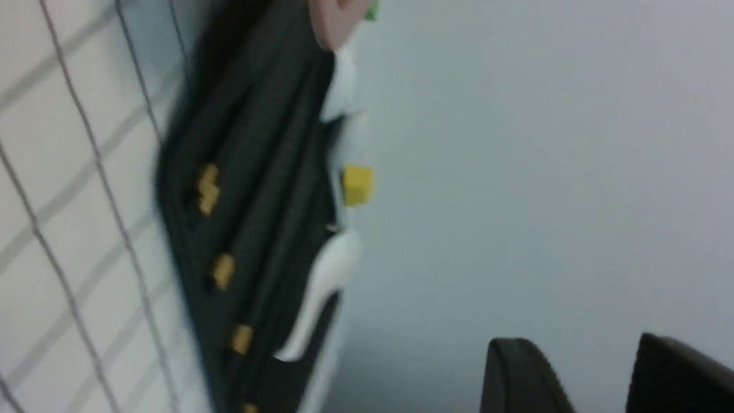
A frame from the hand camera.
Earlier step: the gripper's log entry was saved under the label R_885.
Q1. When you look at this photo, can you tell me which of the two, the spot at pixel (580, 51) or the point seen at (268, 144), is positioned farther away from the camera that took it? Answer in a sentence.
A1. The more distant is the spot at pixel (580, 51).

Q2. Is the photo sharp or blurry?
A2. Somewhat blurry

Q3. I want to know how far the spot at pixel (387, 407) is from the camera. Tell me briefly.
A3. Depth: 40.8 inches.

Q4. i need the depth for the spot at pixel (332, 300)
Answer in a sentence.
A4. The spot at pixel (332, 300) sits about 26.7 inches away.

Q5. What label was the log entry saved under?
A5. The log entry was saved under the label R_885.

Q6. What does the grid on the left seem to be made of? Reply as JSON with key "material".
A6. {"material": "metal wire"}

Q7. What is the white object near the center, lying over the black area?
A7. A spoon-shaped utensil

